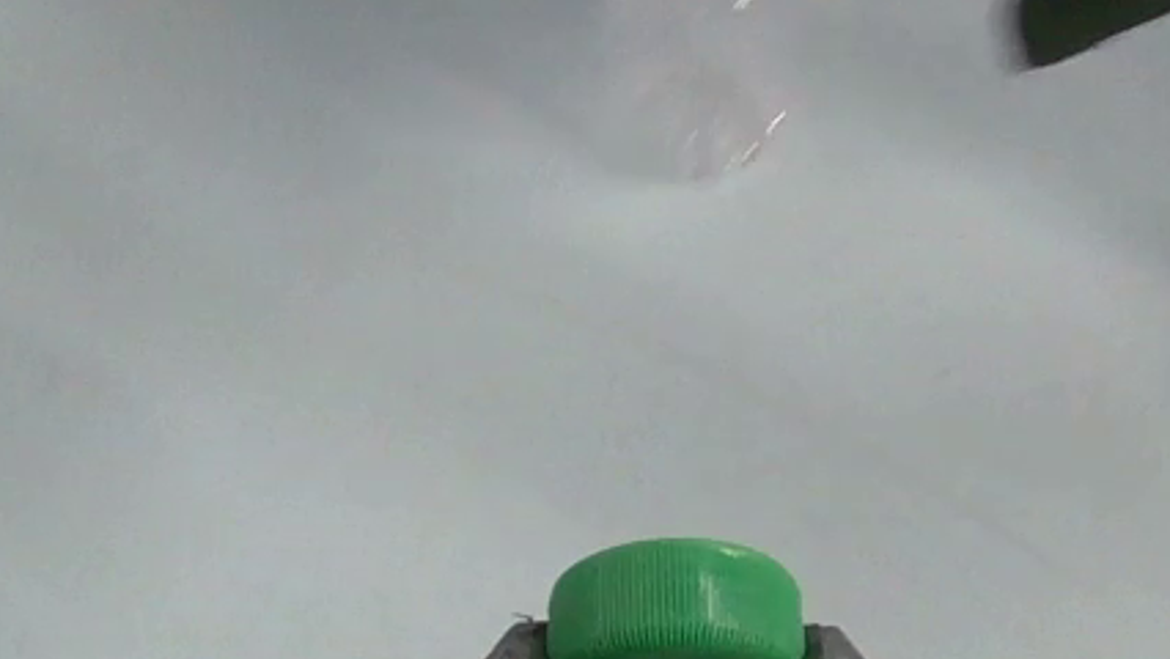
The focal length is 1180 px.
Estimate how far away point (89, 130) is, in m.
0.425
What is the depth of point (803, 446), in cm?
39.6
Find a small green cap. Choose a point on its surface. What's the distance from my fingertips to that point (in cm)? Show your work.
Where the fingertips would meet: pixel (686, 646), depth ≈ 14.9 cm
Small green cap: pixel (677, 610), depth ≈ 12.3 cm
Forward = object depth - fingertip depth = 12.3 - 14.9 = -2.6 cm
Right of the fingertips ≈ -0.1 cm
Down from the fingertips ≈ -0.7 cm
Distance = sqrt(forward^2 + right^2 + down^2) = sqrt((-2.6)^2 + (-0.1)^2 + (-0.7)^2) = 2.7 cm
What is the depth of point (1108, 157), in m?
0.441
